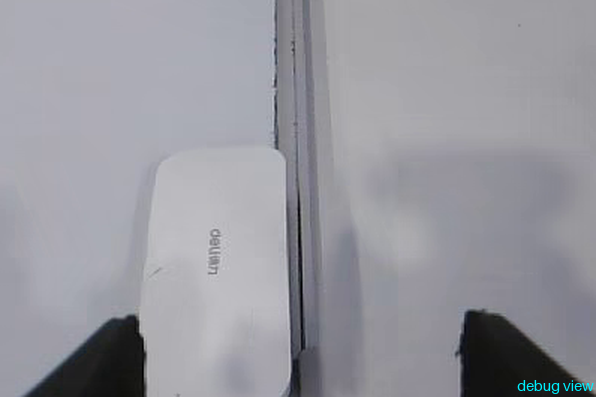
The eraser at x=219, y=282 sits 19 centimetres from the gripper's fingertips.
